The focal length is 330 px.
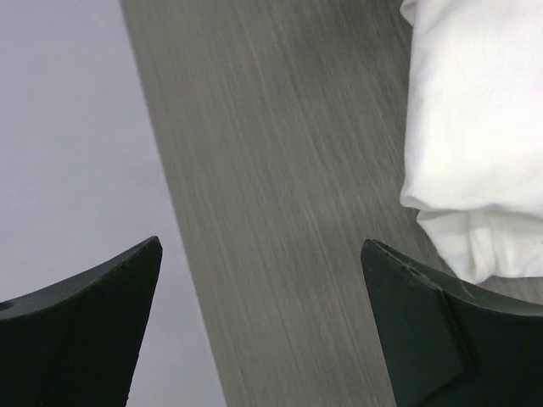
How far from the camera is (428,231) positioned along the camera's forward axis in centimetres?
23.3

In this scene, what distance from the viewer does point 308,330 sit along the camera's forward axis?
12.83 inches

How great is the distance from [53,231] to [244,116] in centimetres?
23.6

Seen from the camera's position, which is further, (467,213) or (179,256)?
(179,256)

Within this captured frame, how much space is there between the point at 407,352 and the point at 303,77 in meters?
0.261

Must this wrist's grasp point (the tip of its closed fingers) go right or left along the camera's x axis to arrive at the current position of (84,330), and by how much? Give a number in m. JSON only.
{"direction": "left", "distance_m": 0.045}

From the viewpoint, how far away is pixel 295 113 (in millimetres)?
315

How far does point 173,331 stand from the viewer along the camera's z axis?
414mm

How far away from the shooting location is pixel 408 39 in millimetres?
246

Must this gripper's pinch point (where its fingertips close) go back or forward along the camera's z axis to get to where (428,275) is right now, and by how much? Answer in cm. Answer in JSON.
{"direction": "back", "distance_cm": 4.9}

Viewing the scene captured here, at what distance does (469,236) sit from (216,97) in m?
0.291

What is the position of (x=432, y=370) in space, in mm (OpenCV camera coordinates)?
(44, 45, 90)

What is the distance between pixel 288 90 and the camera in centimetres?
31.8

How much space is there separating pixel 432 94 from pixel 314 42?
0.464ft

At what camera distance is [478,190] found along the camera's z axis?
0.184 meters

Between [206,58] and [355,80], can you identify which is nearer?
[355,80]

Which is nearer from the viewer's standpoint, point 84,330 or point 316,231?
point 84,330

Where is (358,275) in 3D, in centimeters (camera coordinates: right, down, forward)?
(7.5, 6.0, 28.8)

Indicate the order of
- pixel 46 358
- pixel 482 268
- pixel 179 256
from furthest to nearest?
1. pixel 179 256
2. pixel 482 268
3. pixel 46 358

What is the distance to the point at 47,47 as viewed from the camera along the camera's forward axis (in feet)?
1.313

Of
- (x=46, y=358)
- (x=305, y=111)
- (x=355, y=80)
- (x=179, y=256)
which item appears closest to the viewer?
(x=46, y=358)

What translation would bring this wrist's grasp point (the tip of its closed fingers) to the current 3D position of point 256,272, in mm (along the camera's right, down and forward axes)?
(-14, 55, 213)

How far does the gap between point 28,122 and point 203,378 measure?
367mm

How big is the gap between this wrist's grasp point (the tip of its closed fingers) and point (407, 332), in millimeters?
68

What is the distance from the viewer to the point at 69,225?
36.2 cm

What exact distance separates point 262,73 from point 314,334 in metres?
0.264

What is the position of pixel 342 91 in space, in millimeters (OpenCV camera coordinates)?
(60, -97, 283)
